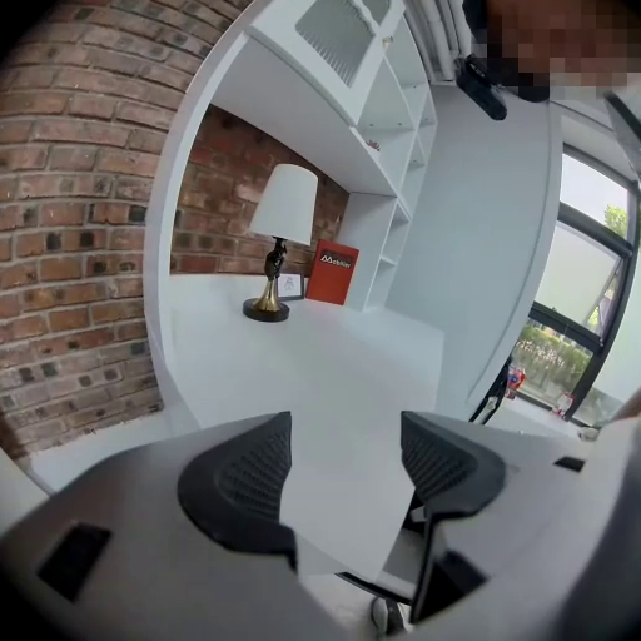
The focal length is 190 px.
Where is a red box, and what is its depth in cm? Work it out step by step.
Pixel: (334, 273)
Edge pixels: (312, 268), (351, 278)
Size in pixels = sqrt((351 - 312)^2 + (278 - 268)^2) = 40 px
True size ≈ 17.2 cm
Distance from the camera = focal length * true size / size in pixels = 190 * 17.2 / 40 = 81.7 cm
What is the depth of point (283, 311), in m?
0.510
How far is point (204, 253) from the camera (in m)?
0.462
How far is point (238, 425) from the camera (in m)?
0.070
